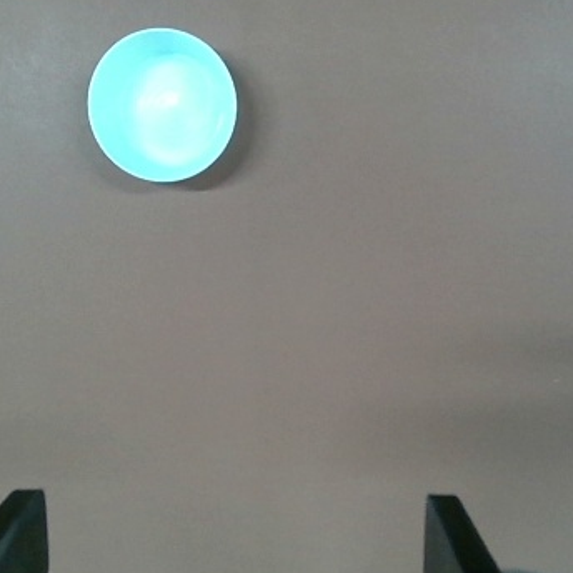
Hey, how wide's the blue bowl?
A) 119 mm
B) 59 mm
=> A
